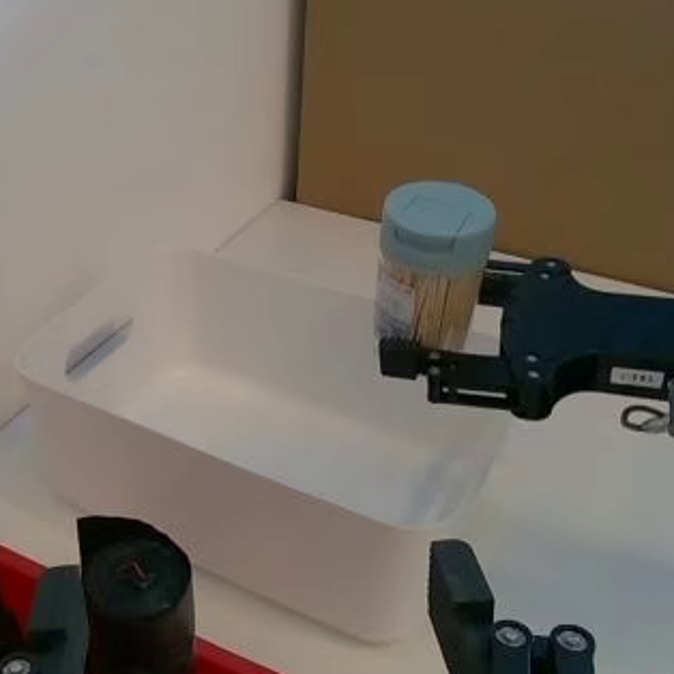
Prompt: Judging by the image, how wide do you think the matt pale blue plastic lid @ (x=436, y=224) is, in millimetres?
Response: around 48 millimetres

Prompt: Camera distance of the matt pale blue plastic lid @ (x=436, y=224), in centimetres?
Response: around 37.3 centimetres

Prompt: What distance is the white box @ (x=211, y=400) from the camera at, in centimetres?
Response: around 68.5 centimetres

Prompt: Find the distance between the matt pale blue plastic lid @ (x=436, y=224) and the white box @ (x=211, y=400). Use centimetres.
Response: around 34.8 centimetres

